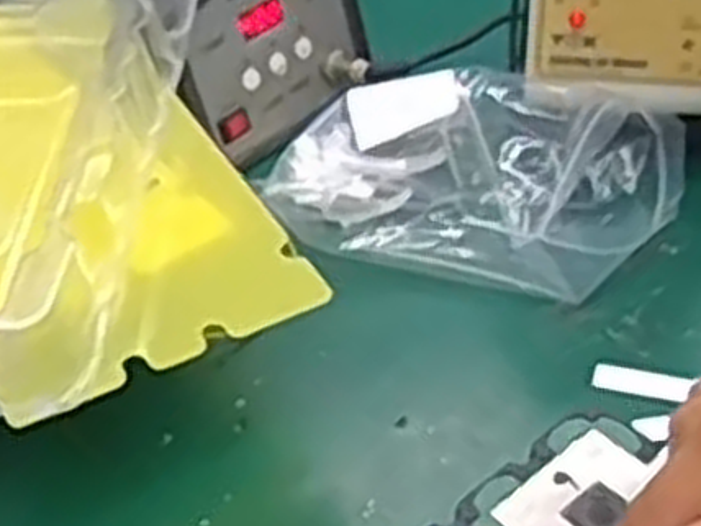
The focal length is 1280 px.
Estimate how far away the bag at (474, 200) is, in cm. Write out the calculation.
Edges: (293, 140), (674, 219)
Actual span ~ 20.7 cm
Apparent span = sqrt((674 - 293)**2 + (219 - 140)**2) = 389 px
Depth = focal length * actual span / apparent span = 1280 * 20.7 / 389 = 68.1 cm
